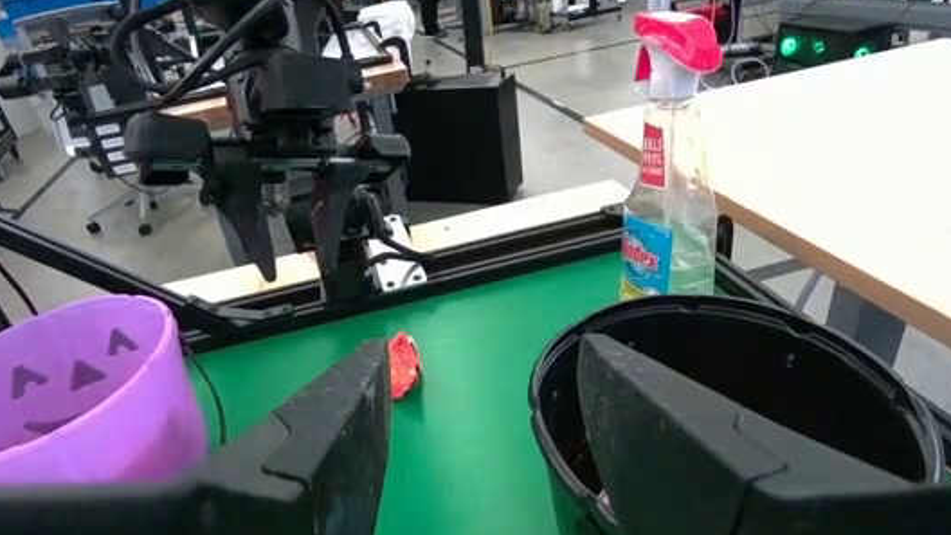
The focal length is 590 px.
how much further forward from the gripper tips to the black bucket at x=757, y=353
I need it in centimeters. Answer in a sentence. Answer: The forward offset of the black bucket at x=757, y=353 from the gripper's fingertips along the tool axis is 21.2 cm.
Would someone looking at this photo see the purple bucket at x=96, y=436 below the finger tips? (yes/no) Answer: Yes.
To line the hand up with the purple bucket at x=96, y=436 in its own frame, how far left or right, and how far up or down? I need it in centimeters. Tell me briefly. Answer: Move 21.2 cm left and 16.4 cm down.
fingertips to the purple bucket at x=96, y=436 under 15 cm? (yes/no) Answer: No
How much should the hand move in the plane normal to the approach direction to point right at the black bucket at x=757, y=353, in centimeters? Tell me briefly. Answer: Go 18.7 cm right and 11.3 cm down.
